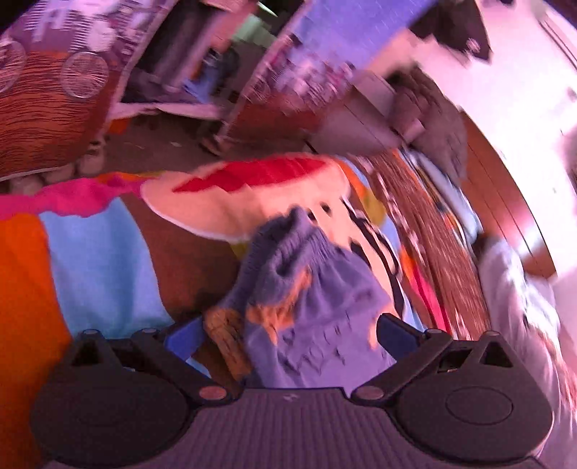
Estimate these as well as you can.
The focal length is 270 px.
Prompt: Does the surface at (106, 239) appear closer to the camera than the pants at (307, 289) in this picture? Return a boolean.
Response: true

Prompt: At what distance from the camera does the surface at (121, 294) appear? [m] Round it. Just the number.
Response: 0.09

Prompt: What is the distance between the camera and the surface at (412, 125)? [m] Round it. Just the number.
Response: 1.13

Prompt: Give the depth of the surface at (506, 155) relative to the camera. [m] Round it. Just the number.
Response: 1.34

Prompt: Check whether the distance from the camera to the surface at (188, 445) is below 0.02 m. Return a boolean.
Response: false

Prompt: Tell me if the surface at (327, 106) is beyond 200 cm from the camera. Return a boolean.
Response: false

